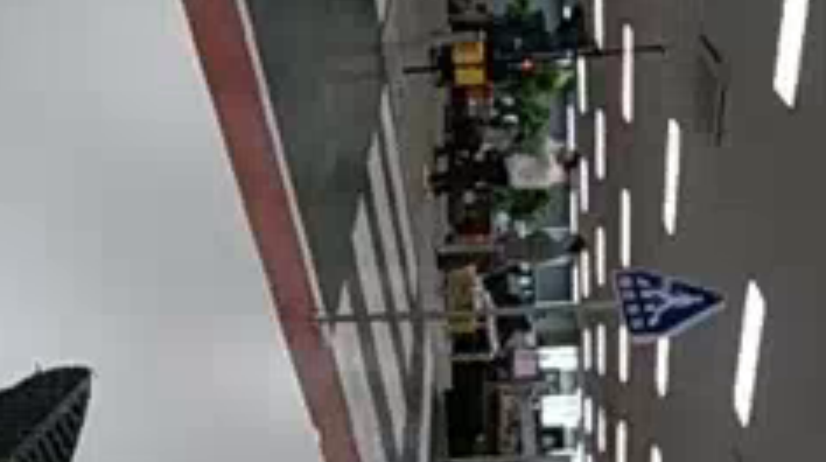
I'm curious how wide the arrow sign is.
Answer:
Roughly 41 cm.
